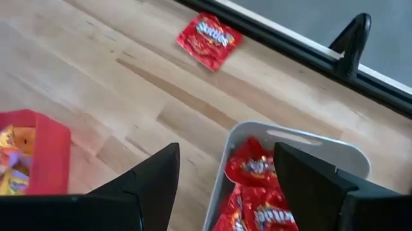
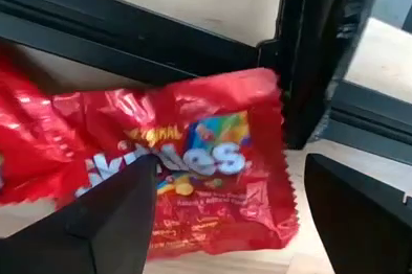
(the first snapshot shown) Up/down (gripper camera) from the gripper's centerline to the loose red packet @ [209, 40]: up
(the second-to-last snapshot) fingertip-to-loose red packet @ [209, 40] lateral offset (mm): left by 12
